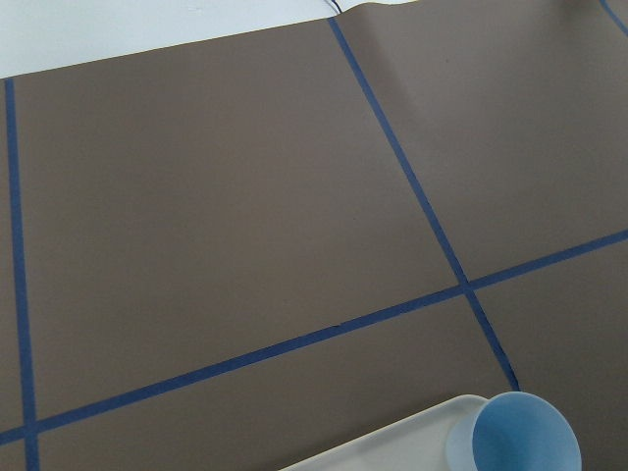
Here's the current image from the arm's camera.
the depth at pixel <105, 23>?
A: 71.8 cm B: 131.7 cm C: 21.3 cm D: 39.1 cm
A
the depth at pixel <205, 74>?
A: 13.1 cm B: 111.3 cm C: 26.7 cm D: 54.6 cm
D
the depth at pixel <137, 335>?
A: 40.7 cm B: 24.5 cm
A
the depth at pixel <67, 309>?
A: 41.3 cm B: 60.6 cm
A
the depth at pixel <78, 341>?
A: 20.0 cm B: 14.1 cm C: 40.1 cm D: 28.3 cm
C
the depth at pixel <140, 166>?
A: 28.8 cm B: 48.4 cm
B
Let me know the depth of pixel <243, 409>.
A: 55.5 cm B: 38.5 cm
B
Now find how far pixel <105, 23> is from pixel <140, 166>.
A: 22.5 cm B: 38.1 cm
B
